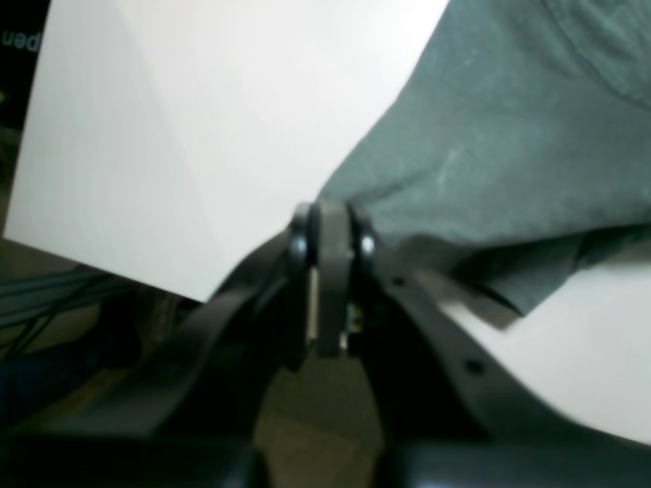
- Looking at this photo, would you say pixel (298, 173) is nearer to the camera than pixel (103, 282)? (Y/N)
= Y
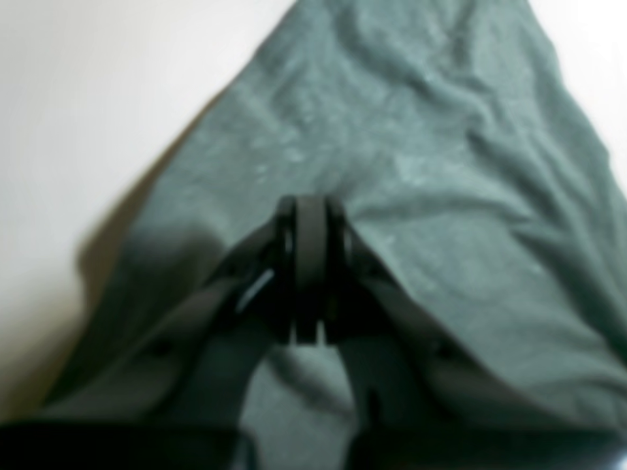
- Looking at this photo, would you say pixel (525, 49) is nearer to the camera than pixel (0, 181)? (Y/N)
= N
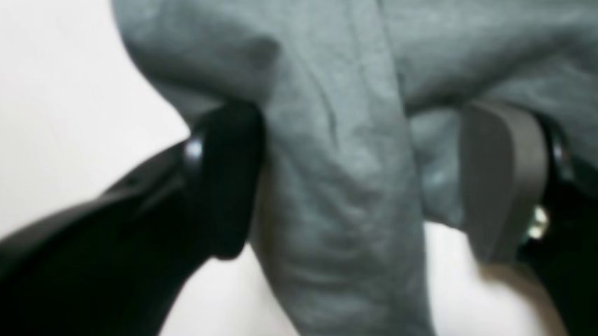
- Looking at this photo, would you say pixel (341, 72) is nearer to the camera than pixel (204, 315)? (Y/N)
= Y
